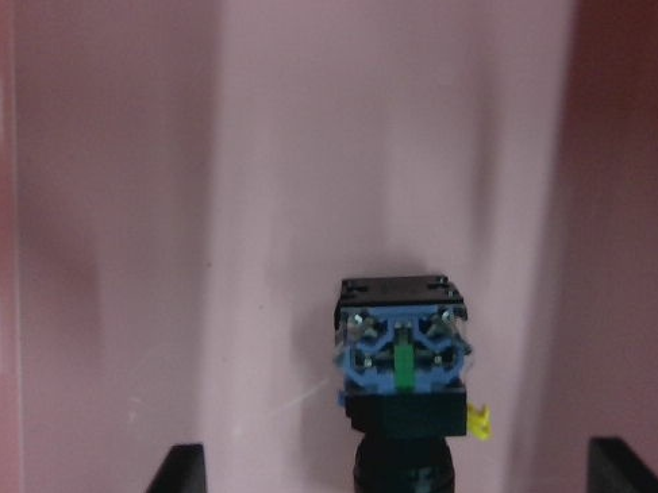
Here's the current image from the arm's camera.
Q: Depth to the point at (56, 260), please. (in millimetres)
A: 189mm from the camera.
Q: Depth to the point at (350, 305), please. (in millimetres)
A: 162mm from the camera.
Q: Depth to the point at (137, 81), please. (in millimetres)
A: 177mm from the camera.
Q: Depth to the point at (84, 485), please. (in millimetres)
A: 206mm from the camera.
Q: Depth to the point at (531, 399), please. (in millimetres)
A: 197mm from the camera.
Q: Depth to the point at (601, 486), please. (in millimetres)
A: 137mm from the camera.
